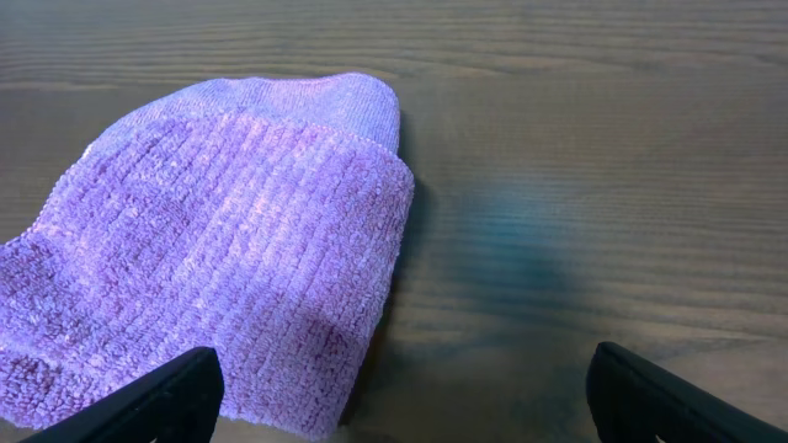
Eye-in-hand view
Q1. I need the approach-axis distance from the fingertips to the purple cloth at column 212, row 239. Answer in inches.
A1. 3 inches.

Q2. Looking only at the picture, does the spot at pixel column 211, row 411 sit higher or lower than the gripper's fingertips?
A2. Lower.

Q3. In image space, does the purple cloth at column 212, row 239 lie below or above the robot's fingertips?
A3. Above.

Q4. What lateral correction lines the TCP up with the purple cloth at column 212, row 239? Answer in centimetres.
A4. Left by 7 centimetres.

